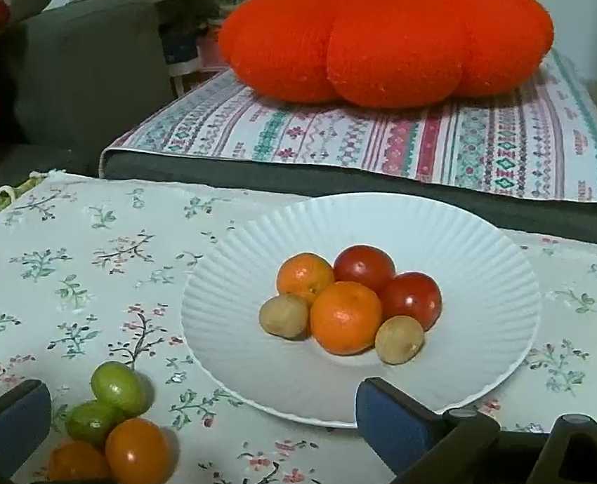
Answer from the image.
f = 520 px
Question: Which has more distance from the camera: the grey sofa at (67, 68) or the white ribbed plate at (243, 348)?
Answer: Probably the grey sofa.

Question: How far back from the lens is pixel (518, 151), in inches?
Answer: It's about 16.4 inches away.

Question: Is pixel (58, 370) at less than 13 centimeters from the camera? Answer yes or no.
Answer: no

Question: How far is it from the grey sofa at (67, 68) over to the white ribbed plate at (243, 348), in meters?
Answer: About 0.443 meters, straight-line.

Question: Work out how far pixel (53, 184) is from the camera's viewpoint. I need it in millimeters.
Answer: Depth: 490 millimeters.

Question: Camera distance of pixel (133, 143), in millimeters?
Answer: I'd say 520 millimeters.

